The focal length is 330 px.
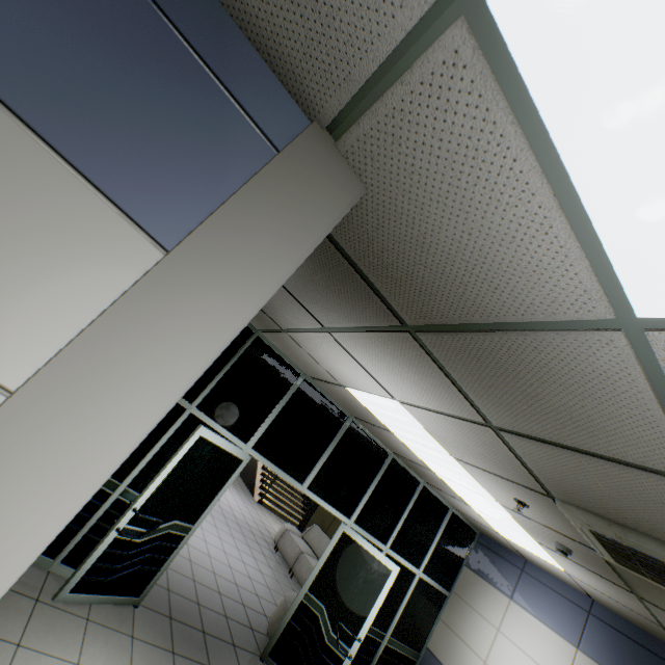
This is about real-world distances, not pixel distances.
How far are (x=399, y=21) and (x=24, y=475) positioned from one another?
138cm

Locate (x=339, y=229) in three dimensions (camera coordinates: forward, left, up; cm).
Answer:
(156, -3, 48)

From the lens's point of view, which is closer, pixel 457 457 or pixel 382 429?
pixel 457 457

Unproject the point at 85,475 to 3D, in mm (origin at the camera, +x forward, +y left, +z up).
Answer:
(838, 622, -360)

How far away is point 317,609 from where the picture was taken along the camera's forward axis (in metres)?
4.69

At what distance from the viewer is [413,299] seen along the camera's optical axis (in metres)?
1.65

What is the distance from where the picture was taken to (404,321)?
190 centimetres

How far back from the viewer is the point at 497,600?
5711 millimetres

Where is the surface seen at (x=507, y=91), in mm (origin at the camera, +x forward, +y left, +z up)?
(768, -404, 555)

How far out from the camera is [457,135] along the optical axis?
0.90 m

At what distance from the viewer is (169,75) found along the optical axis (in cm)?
95

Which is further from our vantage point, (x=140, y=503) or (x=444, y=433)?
(x=140, y=503)

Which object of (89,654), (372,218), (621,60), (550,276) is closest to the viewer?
(621,60)

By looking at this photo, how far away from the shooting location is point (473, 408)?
2.22 m

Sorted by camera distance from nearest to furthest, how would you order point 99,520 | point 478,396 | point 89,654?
point 478,396
point 89,654
point 99,520

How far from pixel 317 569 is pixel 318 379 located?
2836mm

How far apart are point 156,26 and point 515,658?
7875 millimetres

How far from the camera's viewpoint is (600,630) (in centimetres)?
470

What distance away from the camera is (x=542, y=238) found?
980mm

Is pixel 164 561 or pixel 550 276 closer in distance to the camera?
pixel 550 276

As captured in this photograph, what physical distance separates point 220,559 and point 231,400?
13.2 feet

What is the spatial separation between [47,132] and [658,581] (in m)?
4.26

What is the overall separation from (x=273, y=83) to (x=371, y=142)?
384 millimetres
